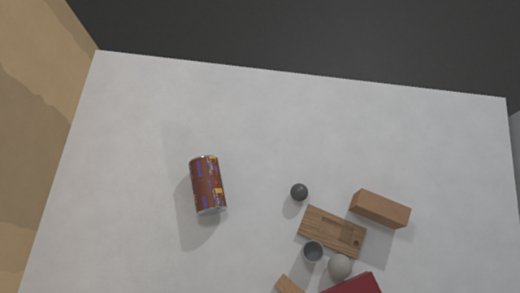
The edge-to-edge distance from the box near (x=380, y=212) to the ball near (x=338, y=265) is 9.8 centimeters.
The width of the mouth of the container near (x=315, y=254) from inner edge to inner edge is 4.0 centimeters.
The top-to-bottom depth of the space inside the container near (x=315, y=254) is 4.0 centimeters.
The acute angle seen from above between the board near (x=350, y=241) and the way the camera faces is 69 degrees.
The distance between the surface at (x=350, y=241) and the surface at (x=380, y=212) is 9.2 centimeters.
